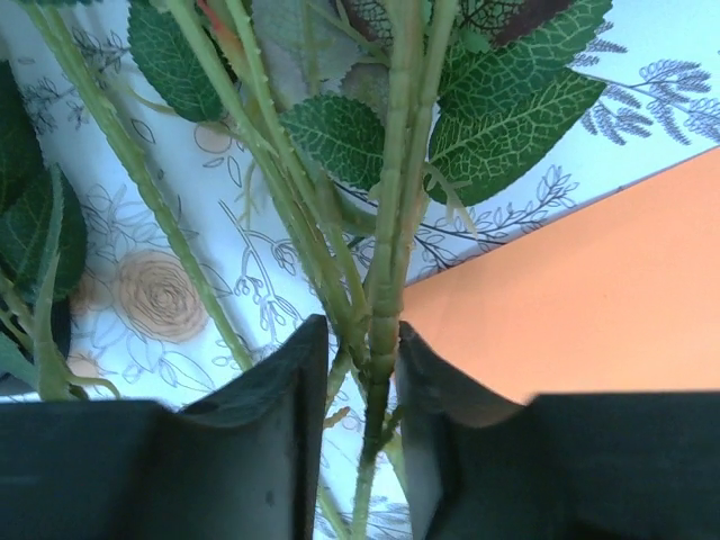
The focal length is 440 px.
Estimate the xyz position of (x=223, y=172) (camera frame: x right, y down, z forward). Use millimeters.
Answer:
(-45, -34, 151)

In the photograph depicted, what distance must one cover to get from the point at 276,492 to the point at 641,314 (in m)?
0.14

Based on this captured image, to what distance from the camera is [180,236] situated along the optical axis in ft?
0.52

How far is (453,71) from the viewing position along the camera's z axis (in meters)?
0.12

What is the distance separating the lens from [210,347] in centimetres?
17.5

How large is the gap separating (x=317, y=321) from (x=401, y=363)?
0.04m

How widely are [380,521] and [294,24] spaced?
0.20m

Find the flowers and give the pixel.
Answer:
(383, 215)

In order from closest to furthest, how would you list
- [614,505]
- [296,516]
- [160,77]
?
[614,505], [296,516], [160,77]

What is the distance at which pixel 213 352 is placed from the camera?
17.6cm

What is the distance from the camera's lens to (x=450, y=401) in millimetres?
78

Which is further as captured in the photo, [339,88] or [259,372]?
[339,88]

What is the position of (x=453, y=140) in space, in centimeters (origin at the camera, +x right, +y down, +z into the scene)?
(2.7, -3.6, 12.1)

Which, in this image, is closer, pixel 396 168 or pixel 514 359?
pixel 396 168

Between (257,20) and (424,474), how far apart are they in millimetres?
132

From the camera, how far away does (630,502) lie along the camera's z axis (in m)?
0.03

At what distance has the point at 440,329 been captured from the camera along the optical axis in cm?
16.3

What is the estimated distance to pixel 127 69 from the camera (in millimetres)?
142
